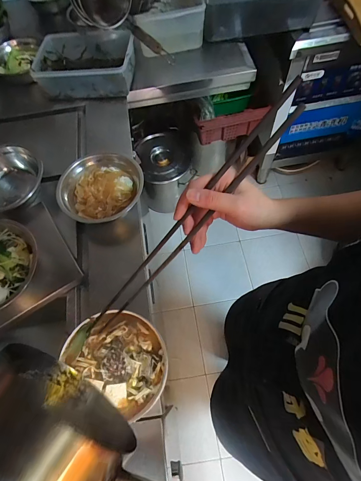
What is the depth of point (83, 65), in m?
0.768
